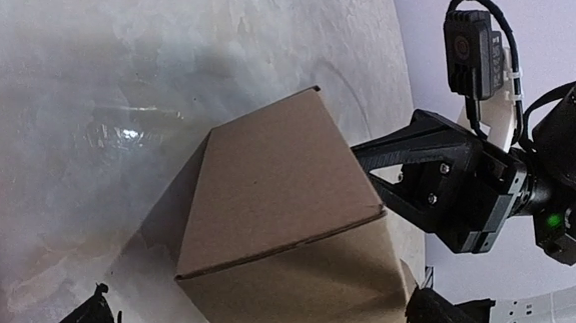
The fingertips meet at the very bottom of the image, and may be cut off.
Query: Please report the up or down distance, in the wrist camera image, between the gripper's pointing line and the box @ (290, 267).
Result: Up by 16 mm.
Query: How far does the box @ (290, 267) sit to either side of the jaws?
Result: Right by 8 mm.
